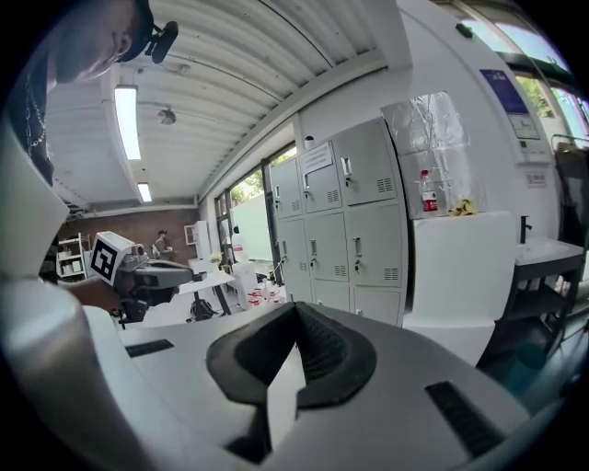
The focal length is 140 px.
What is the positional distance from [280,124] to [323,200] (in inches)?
59.61

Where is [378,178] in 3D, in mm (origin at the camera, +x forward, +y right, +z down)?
(611, 415, -287)

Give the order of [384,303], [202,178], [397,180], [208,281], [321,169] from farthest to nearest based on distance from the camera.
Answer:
[202,178] > [208,281] > [321,169] > [384,303] > [397,180]

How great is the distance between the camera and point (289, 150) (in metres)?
1.99

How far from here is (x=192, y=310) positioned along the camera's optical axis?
5.911 feet

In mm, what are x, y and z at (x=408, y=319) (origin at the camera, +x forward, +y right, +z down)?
(567, 612, 464)

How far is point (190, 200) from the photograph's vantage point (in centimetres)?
408.9

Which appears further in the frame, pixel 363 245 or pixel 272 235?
pixel 272 235

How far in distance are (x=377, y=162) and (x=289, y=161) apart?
2.069ft

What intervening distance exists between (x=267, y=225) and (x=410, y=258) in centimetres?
226.1

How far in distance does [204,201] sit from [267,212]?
3.18 meters

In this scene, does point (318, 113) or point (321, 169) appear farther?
point (318, 113)

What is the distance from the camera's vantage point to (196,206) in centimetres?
422.6

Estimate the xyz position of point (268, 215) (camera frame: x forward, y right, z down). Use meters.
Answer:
(2.312, -0.470, -0.325)

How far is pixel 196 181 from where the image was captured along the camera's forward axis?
129.39 inches

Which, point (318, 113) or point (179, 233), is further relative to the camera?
point (179, 233)

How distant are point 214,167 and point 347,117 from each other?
3085 mm

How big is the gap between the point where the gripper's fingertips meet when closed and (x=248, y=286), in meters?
2.40

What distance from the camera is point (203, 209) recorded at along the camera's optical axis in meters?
4.17

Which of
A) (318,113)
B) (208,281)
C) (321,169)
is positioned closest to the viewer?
(321,169)

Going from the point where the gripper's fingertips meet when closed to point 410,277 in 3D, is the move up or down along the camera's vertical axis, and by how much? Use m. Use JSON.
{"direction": "down", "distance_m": 0.174}

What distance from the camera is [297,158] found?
93.2cm

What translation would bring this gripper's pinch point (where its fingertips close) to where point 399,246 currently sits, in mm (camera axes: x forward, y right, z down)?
(478, 511, 1)

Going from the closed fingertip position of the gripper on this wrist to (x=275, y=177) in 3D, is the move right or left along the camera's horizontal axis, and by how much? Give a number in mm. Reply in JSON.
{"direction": "left", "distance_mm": 164}

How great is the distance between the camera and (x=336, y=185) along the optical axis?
0.77 meters

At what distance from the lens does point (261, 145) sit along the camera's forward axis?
1.88 metres

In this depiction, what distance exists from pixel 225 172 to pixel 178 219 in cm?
285.4
